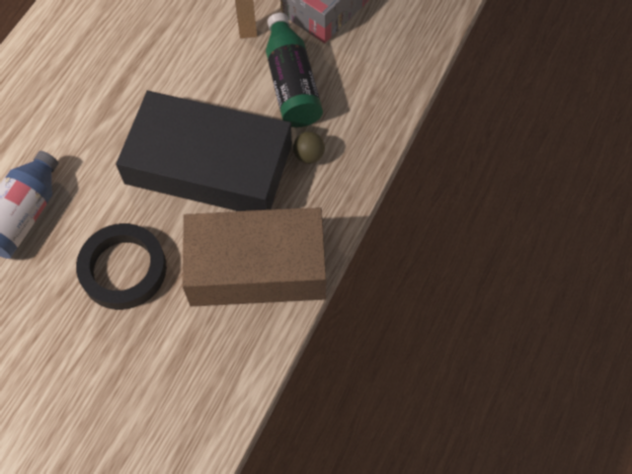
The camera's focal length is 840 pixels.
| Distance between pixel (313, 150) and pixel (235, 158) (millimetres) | 105 |
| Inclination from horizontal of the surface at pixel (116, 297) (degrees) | 2 |
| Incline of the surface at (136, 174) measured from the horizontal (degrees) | 89 |
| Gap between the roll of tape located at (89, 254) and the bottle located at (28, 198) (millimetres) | 74 |
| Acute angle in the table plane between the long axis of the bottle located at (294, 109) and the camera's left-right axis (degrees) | 77 |
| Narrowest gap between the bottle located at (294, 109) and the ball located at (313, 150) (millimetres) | 26 |
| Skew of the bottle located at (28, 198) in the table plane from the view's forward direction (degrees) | 25 |
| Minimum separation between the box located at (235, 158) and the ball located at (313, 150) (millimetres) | 6 |
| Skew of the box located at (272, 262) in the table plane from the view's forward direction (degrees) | 87 |
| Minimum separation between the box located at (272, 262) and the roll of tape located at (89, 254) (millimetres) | 30 |
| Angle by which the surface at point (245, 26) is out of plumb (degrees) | 0 |
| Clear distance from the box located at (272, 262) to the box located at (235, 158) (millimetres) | 21 |
